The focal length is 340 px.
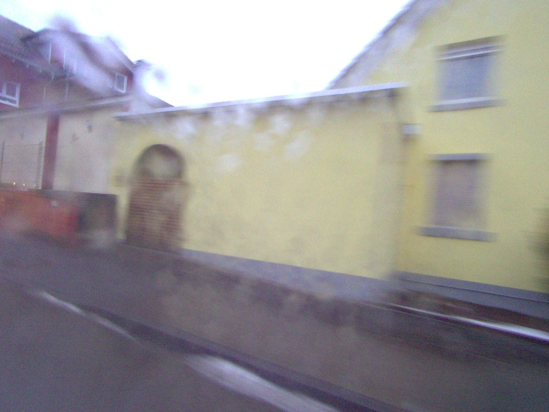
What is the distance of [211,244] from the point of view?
7.81 metres

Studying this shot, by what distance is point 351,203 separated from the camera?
6462mm

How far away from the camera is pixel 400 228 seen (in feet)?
24.9

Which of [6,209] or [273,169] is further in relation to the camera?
[6,209]

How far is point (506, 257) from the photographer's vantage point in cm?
680

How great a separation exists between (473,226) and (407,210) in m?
1.30

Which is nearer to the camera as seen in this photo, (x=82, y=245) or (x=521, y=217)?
(x=521, y=217)

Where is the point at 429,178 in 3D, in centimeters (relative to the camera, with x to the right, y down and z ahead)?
(340, -58, 761)

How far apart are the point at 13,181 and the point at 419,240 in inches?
582

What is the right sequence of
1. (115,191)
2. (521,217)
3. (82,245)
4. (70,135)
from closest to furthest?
(521,217) → (82,245) → (115,191) → (70,135)

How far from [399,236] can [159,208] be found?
581 cm

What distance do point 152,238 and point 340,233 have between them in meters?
4.89

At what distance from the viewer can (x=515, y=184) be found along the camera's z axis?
22.4 feet

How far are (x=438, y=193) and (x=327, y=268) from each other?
3046 millimetres

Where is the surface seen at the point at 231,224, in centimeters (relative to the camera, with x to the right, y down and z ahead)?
(-99, 41, 763)

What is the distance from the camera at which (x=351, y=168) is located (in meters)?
6.49

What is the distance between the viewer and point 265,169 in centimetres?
733

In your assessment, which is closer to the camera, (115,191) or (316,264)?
(316,264)

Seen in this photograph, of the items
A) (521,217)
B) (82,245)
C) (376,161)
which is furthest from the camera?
(82,245)

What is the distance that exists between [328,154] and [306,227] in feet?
4.73

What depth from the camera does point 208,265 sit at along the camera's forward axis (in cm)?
774

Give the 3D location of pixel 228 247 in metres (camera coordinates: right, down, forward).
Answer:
(-1.05, 0.91, 7.59)

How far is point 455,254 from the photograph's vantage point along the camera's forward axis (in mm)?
7232
